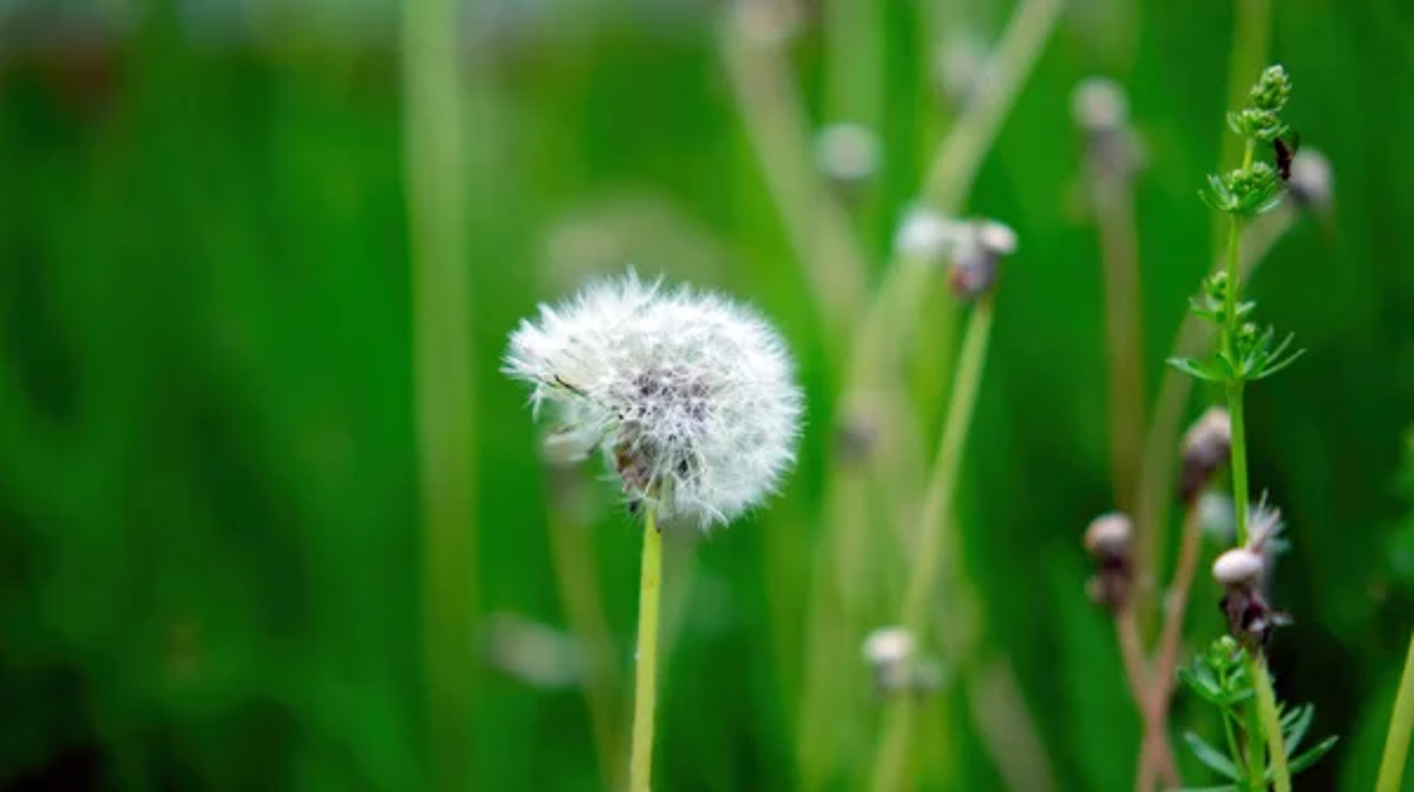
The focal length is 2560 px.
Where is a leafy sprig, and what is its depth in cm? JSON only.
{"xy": [1240, 206], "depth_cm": 34.8}
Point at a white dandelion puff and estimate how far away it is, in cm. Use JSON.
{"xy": [668, 392], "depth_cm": 38.3}
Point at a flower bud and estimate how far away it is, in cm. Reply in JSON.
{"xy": [1111, 559], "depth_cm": 42.5}
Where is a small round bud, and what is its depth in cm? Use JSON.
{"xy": [1205, 451], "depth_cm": 42.5}
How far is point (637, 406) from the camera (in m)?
0.378
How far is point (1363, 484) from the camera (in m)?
0.570
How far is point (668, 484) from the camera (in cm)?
37.3
